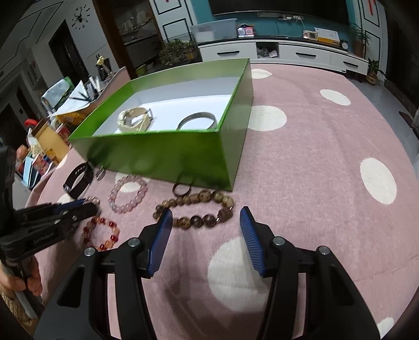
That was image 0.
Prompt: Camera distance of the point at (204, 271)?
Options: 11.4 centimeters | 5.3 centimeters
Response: 11.4 centimeters

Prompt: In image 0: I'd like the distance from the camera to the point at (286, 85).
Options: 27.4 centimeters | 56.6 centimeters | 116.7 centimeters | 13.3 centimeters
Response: 27.4 centimeters

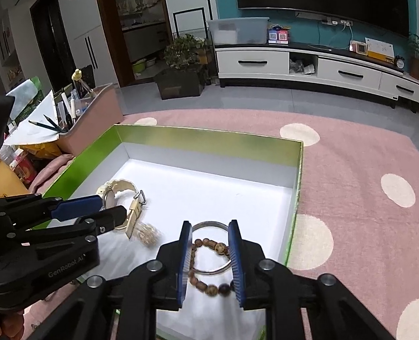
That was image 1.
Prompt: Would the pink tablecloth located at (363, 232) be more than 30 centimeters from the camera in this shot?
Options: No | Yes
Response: No

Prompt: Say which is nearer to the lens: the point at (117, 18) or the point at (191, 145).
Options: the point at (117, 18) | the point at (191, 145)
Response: the point at (191, 145)

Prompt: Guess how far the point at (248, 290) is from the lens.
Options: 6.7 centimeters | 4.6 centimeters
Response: 6.7 centimeters

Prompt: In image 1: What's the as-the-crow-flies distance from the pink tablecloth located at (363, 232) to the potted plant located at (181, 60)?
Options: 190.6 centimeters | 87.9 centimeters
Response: 190.6 centimeters

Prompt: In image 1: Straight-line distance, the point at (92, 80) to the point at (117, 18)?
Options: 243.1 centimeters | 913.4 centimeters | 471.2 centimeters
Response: 243.1 centimeters

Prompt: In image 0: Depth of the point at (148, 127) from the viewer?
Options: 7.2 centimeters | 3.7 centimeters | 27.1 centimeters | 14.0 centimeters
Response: 27.1 centimeters

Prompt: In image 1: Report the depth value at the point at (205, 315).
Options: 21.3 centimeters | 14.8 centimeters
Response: 14.8 centimeters

